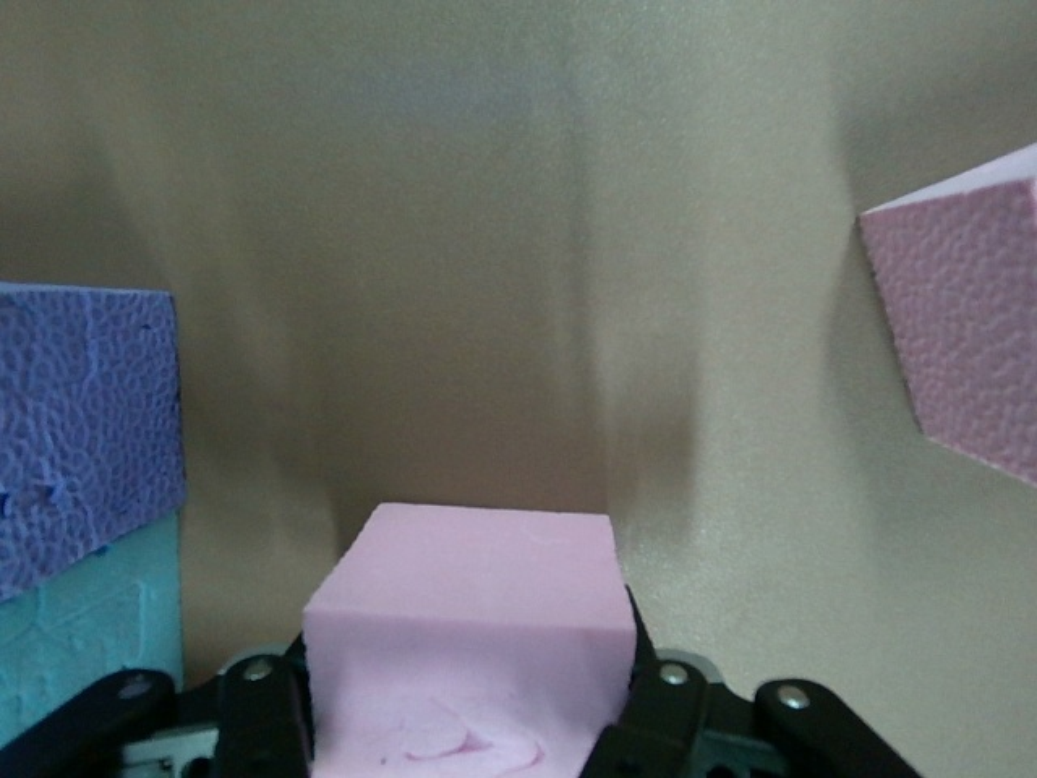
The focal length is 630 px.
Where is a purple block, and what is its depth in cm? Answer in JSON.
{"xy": [91, 453], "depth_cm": 13.9}
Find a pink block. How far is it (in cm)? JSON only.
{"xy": [470, 632], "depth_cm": 11.1}
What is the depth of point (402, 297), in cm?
16.2
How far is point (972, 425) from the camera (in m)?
0.136
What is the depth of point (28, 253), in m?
0.166
